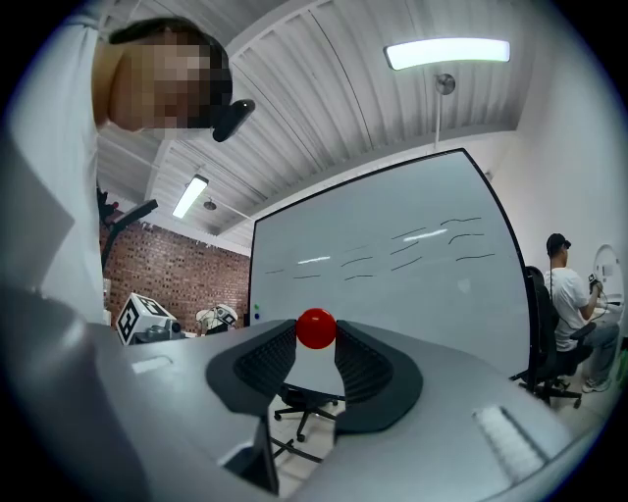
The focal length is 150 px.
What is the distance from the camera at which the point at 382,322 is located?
16.87 inches

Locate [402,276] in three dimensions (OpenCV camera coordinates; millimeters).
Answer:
(285, 94, 440)

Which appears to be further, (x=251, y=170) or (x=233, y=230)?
(x=233, y=230)

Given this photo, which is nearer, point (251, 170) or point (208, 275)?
point (251, 170)

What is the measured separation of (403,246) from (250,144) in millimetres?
1980

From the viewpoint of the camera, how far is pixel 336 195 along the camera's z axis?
2.207 feet

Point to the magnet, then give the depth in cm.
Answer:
[316,328], 10.0 cm

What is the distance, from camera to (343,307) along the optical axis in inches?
19.90

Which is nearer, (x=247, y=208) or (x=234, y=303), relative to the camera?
(x=247, y=208)

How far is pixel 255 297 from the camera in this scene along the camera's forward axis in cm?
73.8

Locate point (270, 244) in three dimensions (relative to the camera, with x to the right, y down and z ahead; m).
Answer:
(-0.250, -0.021, 0.796)

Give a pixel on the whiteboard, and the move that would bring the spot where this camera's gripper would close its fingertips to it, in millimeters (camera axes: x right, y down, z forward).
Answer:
(392, 285), offset (261, 70, 341)

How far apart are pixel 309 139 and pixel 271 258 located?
1586mm

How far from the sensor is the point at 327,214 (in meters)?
0.666

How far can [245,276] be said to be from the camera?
3.592 m

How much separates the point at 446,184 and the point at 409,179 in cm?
14.9

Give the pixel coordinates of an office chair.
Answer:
[299,407]

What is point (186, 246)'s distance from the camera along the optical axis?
2.571 meters

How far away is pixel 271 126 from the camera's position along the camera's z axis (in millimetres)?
1347

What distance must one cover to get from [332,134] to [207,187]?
2.074 meters
